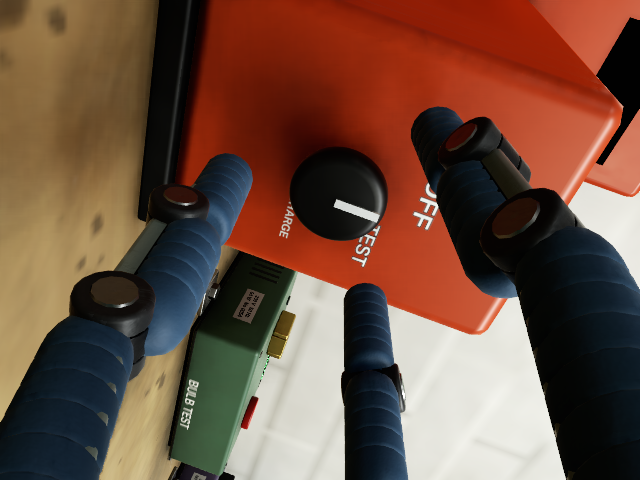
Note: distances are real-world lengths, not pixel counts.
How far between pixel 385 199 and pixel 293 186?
0.102ft

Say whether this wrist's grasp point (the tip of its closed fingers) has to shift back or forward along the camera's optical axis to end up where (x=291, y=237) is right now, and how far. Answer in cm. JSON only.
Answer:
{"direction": "forward", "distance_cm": 5.0}

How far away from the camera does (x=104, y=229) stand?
203 millimetres

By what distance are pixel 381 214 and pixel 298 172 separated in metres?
0.031

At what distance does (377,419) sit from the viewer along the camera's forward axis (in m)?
0.139

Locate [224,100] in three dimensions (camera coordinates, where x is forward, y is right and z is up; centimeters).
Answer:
(19.2, -3.5, 5.1)

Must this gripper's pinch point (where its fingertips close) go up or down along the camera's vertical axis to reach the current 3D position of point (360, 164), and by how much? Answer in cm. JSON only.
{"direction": "up", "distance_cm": 1.9}

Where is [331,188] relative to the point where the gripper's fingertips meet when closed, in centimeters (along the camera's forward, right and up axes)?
(0.9, -0.3, 1.2)

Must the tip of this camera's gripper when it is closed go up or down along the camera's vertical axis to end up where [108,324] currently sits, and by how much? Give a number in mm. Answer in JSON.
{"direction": "down", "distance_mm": 20}

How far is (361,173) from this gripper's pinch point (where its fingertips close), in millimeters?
18

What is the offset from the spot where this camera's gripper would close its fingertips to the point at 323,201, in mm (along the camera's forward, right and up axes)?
(12, -6, 8)

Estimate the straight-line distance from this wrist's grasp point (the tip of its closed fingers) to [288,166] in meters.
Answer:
0.045

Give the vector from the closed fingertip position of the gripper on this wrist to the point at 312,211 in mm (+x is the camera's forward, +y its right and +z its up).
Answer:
(15, -10, 5)

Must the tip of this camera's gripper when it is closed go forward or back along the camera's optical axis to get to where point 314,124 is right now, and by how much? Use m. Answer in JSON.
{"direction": "forward", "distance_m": 0.023}

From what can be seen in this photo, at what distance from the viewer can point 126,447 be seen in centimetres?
35.9

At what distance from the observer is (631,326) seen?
6.3 cm

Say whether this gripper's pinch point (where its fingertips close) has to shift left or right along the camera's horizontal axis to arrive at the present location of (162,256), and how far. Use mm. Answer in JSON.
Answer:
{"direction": "left", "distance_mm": 41}

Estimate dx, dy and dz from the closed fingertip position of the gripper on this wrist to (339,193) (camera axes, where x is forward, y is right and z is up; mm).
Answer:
(9, -1, 11)

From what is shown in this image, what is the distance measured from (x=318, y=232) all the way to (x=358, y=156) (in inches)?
1.23

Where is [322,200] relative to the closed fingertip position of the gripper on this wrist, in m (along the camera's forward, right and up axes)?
(0.012, -0.006, 0.009)
